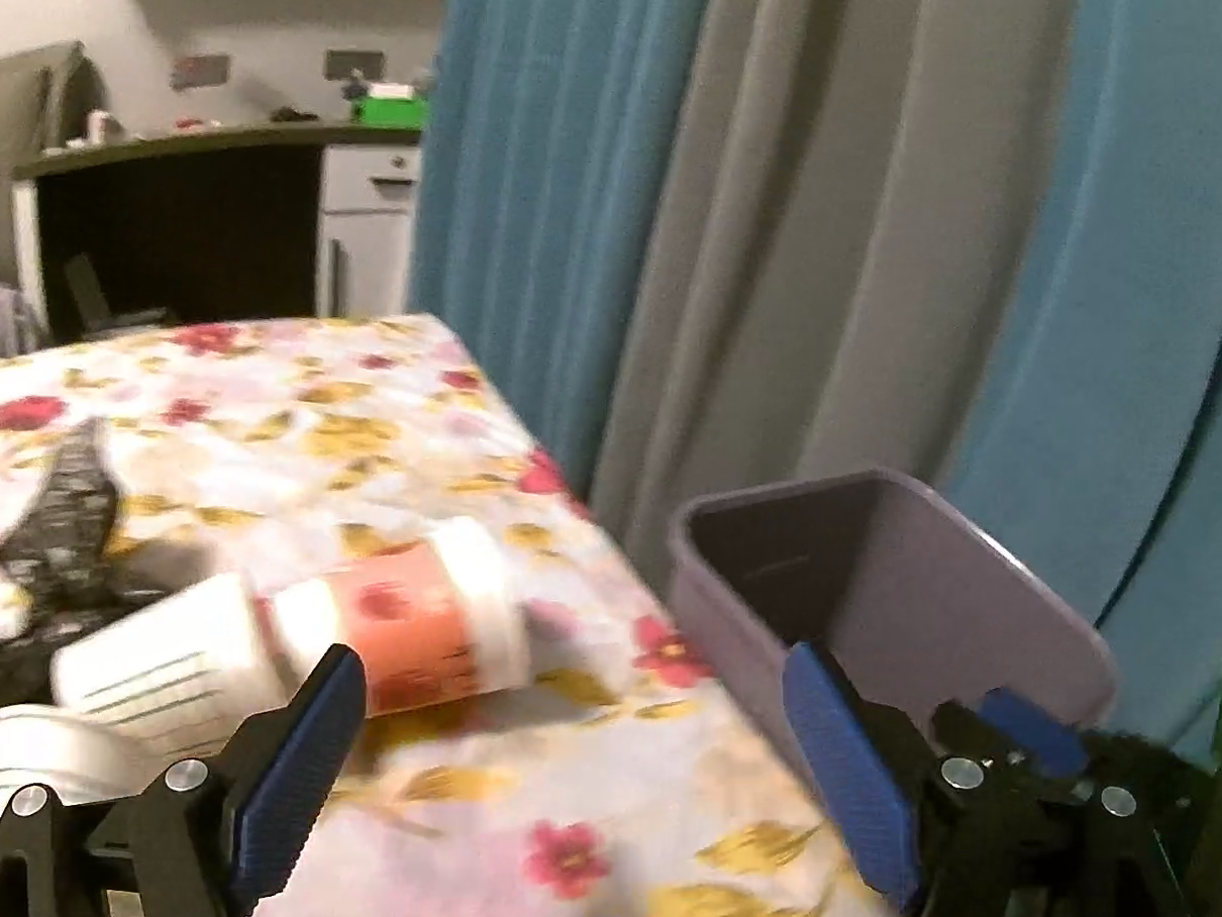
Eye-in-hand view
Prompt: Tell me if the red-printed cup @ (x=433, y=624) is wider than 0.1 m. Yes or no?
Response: No

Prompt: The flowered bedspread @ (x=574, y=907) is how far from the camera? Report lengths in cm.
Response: It's roughly 17.1 cm from the lens.

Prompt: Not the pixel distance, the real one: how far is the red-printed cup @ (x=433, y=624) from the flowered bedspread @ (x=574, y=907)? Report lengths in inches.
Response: Best guess: 4.3 in.

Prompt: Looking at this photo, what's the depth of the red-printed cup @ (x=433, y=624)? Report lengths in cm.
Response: The red-printed cup @ (x=433, y=624) sits about 19.8 cm away.

